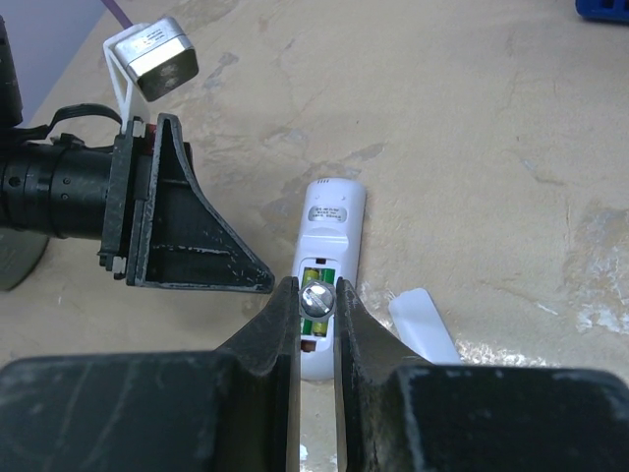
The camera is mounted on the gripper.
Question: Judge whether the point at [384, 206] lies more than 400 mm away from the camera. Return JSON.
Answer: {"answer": false}

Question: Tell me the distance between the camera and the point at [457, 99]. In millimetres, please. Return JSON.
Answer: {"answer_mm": 302}

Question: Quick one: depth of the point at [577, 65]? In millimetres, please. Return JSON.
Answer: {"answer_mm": 276}

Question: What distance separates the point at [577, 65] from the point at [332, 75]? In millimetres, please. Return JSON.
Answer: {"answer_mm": 200}

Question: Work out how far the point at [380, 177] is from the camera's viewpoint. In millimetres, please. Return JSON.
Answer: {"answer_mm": 298}

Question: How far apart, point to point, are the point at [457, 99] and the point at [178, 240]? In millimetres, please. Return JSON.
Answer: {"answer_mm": 233}

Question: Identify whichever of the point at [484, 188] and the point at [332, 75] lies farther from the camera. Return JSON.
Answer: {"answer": "point at [332, 75]"}

